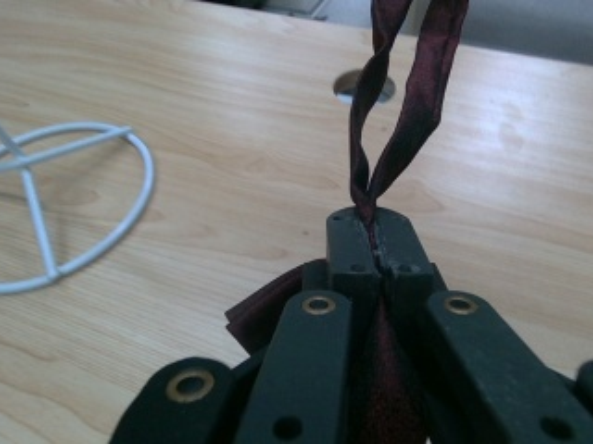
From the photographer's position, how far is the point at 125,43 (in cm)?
38.3

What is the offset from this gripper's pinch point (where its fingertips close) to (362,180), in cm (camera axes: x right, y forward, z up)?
(0.1, 0.7, 1.9)

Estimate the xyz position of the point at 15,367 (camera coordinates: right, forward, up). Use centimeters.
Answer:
(-13.7, 21.1, -7.2)

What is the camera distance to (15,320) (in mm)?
225

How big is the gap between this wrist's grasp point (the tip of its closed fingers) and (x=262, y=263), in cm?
12.6

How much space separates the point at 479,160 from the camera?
0.849 feet

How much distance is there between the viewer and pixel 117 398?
0.197 metres

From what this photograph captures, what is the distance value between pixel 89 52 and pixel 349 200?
288mm

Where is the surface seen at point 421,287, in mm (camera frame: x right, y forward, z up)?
(25, 79, -13)

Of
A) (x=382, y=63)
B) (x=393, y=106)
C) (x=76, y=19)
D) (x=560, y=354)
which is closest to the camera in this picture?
(x=382, y=63)

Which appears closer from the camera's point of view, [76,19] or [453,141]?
[453,141]

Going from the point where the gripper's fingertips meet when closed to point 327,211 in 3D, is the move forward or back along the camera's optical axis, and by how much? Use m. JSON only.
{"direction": "forward", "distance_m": 0.134}

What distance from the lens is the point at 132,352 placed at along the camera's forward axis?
8.23 inches

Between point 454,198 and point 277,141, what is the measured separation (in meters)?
0.127

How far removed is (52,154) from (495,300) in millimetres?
274

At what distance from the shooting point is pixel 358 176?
0.118m

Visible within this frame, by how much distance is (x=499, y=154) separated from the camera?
0.852ft

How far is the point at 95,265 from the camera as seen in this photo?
24.1 centimetres

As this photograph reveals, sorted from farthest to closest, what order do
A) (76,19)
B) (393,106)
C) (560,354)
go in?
1. (76,19)
2. (393,106)
3. (560,354)

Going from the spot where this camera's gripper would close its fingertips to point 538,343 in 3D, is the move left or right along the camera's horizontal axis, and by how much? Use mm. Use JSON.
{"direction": "right", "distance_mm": 100}

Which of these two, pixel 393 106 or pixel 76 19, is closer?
pixel 393 106

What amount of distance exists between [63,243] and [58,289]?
0.104 feet

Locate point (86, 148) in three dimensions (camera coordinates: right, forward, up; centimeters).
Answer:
(-14.9, 30.1, 5.2)

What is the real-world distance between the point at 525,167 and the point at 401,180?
8.3 cm

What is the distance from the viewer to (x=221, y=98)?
12.68 inches

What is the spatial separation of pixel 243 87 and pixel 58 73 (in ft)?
0.543

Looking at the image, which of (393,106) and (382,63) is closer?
(382,63)
